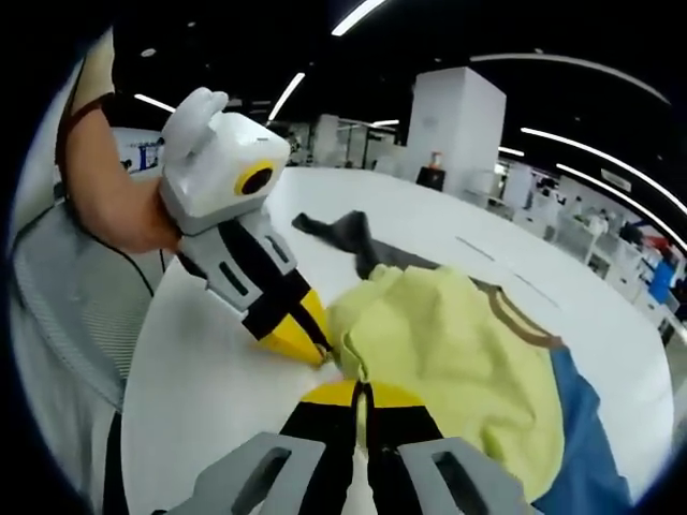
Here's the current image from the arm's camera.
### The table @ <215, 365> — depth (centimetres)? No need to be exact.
14 centimetres

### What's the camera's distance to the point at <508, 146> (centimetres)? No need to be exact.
413 centimetres

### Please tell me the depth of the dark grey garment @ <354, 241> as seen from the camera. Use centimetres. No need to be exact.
35 centimetres

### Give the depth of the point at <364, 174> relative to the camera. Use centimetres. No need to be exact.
144 centimetres

